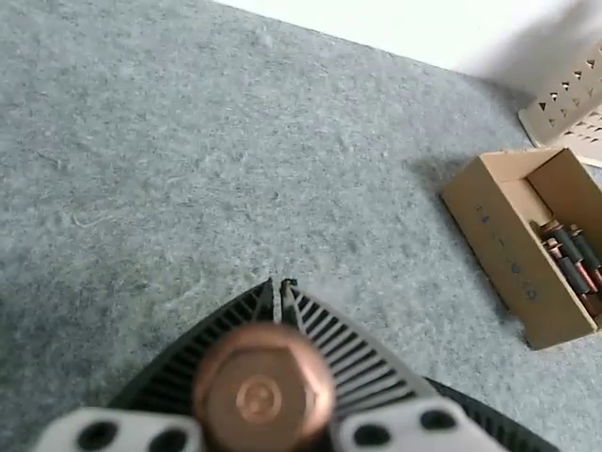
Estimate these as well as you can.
Q1. Please determine how far apart the surface at (330, 89) and the bolt at pixel (264, 395) are.
Options: 28.8in | 60.3in | 13.8in
A1. 13.8in

Q2. Please determine how far apart the surface at (574, 206) and the surface at (79, 343) are.
Options: 37.1in | 17.2in
A2. 17.2in

Q3. Please determine how far apart the surface at (166, 154) and the surface at (500, 248) are.
Options: 10.0in | 14.1in | 5.1in | 7.1in
A3. 10.0in

Q4. Please determine how far apart the surface at (530, 62) and the surface at (440, 252) are.
Options: 63.7in | 29.5in | 13.7in | 6.3in
A4. 13.7in

Q5. Find the depth of the bolt at pixel (264, 395).
Options: 3.0in | 1.4in | 1.0in | 2.0in
A5. 3.0in

Q6. Which is nearer to the camera, would you say: the surface at (440, 252) or the surface at (530, 62)?
Options: the surface at (530, 62) | the surface at (440, 252)
A6. the surface at (440, 252)

Q7. What distance is the surface at (79, 343) from the camera at?
Options: 7.7in | 5.3in
A7. 7.7in

Q8. Depth of the surface at (574, 206) from the viewer?
Options: 16.5in | 8.8in | 4.7in | 30.9in
A8. 16.5in

